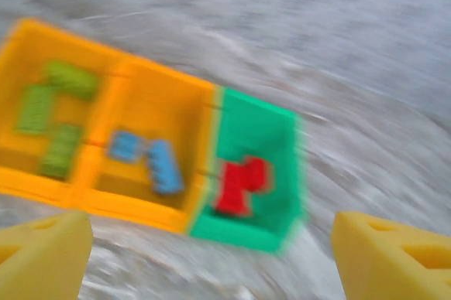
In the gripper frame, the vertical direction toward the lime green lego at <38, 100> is down.
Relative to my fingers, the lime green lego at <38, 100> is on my left.
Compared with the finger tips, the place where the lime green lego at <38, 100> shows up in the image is higher.
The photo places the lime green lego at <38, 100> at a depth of 35.5 cm.
